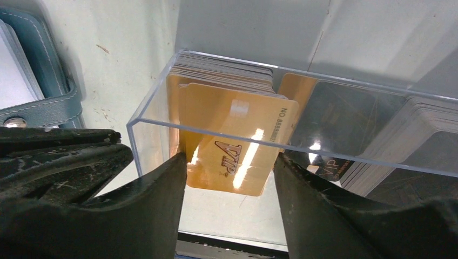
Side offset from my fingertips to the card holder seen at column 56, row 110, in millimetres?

left: 107 millimetres

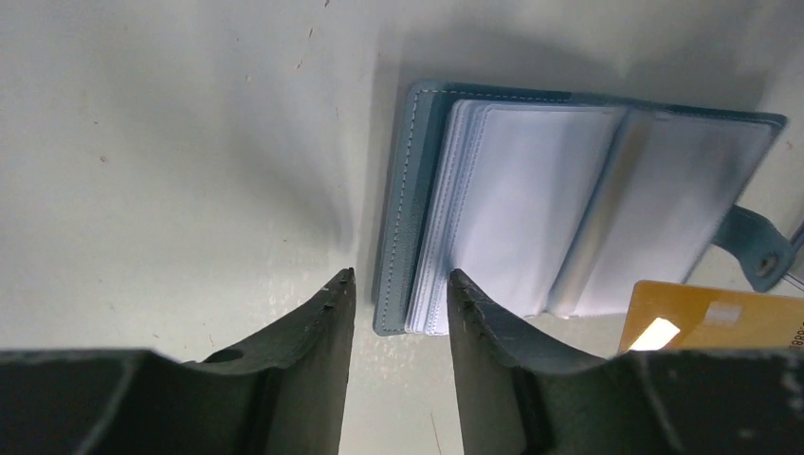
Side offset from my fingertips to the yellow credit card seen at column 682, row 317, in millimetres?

right: 95 millimetres

